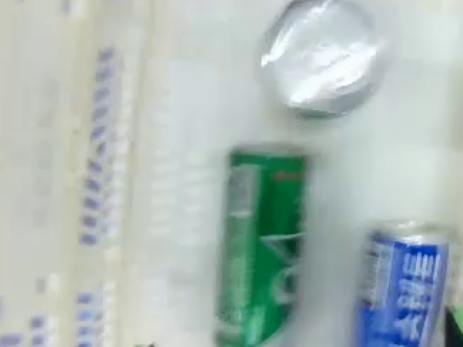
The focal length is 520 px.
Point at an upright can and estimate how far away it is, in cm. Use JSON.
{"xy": [323, 57], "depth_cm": 20.4}
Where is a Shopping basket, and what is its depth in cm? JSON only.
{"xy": [43, 189], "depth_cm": 24.3}
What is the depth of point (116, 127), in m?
0.32
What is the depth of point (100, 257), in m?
0.33
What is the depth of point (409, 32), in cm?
32.2
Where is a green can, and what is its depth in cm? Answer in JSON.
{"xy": [259, 250], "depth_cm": 30.0}
